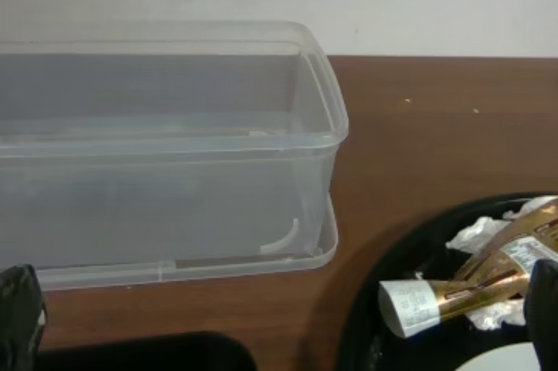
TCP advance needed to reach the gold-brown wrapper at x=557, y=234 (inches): 7
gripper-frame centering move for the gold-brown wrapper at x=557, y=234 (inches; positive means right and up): 6, -5
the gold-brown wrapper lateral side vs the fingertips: right
